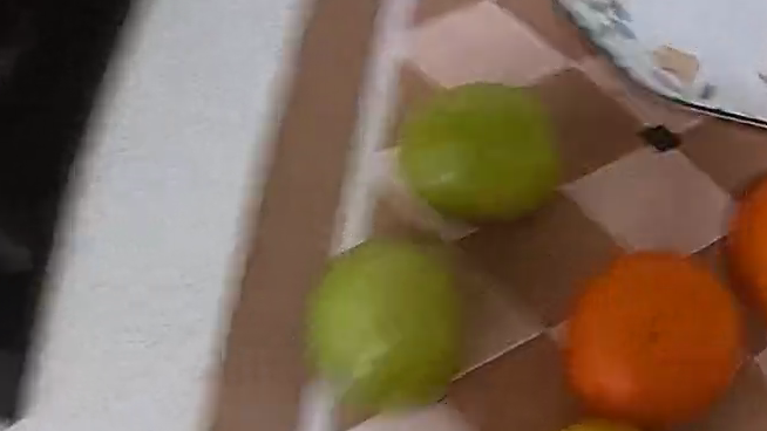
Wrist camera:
Prompt: If this photo were printed on thin paper and viewed through the back against a light, would the orange at column 653, row 334 appear to the right or left of the green fruit at column 477, row 149?
Response: left

Prompt: Does moving the green fruit at column 477, row 149 leftward, as the camera sees it, eat into the gap between it and the orange at column 653, row 334?
Response: no

